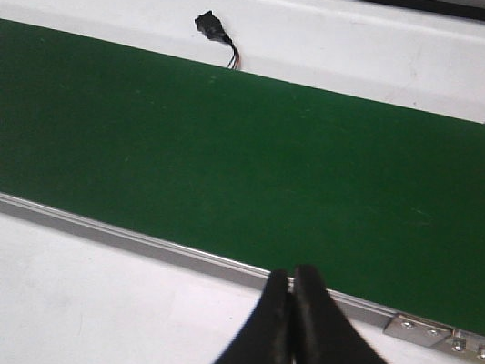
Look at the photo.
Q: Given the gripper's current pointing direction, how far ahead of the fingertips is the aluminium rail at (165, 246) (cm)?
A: 16.4 cm
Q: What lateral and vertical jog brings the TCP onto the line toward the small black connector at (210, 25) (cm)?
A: 7.9 cm to the left; 6.0 cm up
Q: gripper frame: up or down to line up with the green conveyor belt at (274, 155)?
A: down
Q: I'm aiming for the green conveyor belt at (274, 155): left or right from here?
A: left
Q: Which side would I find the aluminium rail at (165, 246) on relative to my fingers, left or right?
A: left
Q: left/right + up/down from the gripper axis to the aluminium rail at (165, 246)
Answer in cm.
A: 8.4 cm to the left; 7.3 cm down
